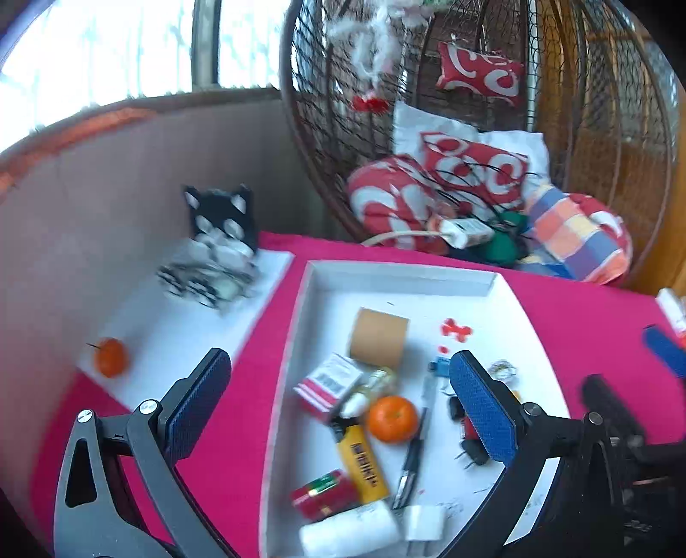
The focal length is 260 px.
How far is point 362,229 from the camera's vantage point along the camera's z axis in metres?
0.436

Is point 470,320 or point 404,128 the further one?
point 404,128

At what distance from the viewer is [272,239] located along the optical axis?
42.3cm

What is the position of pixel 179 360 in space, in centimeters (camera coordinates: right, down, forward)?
(-17.3, 8.6, 23.7)

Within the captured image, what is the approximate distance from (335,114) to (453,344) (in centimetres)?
55.7

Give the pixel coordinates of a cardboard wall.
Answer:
[107, 180]

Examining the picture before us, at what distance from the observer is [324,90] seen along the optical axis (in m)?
0.493

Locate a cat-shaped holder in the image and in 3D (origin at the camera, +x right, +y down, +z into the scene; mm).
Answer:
(223, 215), at (-151, -86, 314)

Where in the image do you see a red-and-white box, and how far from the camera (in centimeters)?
[328, 384], 19.6 centimeters

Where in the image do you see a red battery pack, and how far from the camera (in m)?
[324, 494], 0.134 m

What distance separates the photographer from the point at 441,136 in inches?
26.55

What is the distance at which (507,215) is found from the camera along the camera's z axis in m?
0.603

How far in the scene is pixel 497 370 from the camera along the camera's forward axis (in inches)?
8.66

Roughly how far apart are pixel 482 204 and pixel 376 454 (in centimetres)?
72.4

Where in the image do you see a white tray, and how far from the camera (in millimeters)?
(403, 275), 321 millimeters

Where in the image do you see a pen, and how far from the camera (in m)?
(414, 451), 0.173 m

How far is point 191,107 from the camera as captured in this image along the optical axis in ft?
1.174

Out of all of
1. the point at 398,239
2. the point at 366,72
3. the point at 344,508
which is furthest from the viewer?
the point at 366,72

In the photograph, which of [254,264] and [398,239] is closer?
[254,264]

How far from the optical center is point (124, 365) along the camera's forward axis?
0.213 m

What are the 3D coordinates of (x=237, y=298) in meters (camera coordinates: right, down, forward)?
(-0.128, 0.022, 0.313)

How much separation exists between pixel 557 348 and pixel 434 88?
35.35 inches

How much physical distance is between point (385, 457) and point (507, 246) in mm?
462
